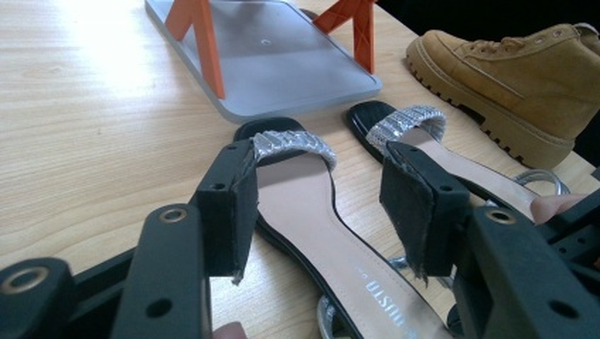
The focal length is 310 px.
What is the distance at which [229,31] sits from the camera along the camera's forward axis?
15.87 inches

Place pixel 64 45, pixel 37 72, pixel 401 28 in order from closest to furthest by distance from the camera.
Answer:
1. pixel 37 72
2. pixel 64 45
3. pixel 401 28

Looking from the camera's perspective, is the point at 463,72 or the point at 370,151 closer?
the point at 370,151

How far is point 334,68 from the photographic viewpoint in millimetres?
421

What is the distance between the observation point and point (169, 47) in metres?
0.355

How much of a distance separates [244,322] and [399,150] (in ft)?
0.487

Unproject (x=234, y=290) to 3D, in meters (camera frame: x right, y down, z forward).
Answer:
(-0.042, 0.079, 0.199)

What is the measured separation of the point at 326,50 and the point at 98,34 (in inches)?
11.26

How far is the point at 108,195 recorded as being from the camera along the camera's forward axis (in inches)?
8.47

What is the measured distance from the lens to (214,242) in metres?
0.081

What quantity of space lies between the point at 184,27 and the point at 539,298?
1.188 ft

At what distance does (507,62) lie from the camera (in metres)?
0.397

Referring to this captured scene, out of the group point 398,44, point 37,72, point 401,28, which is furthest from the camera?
point 401,28

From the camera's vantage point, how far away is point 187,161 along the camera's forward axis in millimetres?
255

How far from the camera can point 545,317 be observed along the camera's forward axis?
4.7 centimetres

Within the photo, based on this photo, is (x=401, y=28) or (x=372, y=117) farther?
(x=401, y=28)

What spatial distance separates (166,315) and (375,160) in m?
0.302

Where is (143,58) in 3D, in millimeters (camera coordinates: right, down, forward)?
(-166, -119, 327)

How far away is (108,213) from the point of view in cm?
20.7

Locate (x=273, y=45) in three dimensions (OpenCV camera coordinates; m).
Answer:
(-0.033, -0.167, 0.413)

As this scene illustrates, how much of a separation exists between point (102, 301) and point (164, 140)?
0.726 feet

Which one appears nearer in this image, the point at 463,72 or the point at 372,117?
the point at 372,117

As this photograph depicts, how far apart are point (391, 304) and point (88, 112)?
0.906 ft
